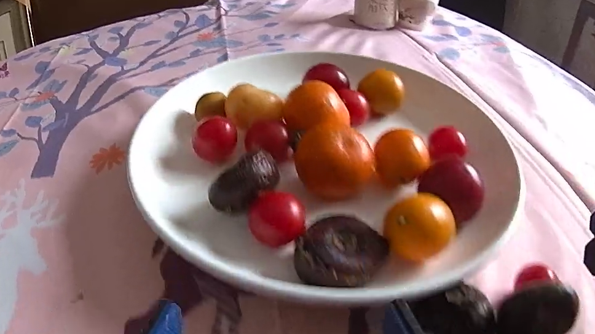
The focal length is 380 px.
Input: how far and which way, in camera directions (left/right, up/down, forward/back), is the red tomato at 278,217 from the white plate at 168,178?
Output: right: 6.9 cm, then down: 2.4 cm, then back: 4.4 cm
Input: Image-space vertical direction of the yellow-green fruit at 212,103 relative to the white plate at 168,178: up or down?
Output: up
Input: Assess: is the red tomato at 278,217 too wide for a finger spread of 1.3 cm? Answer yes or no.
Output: yes
